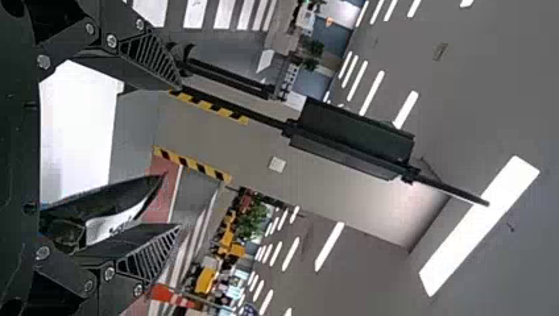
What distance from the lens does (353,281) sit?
366.2 centimetres

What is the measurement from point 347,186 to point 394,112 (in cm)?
249.1

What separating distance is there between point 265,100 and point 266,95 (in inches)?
7.08

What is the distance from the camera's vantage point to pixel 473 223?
6.837 ft

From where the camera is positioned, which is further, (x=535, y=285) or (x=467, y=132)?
(x=467, y=132)

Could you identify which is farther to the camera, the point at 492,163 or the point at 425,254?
the point at 425,254

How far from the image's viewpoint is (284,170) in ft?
8.256

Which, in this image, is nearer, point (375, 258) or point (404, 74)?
point (375, 258)

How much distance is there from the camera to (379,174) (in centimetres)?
177.3

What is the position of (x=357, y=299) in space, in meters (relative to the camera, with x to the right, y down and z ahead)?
(0.922, 1.703, 3.367)

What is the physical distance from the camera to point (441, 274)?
221.4 cm

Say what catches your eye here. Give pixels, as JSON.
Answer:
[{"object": "labelled packet", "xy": [121, 220]}]

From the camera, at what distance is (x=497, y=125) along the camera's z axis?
2.227 m

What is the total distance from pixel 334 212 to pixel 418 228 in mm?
771

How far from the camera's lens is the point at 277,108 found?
8.376ft

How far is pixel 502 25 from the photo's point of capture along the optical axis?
2.618 m

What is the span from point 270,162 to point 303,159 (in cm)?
29.0

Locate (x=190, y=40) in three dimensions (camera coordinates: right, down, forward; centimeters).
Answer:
(-79.6, -103.6, 252.1)
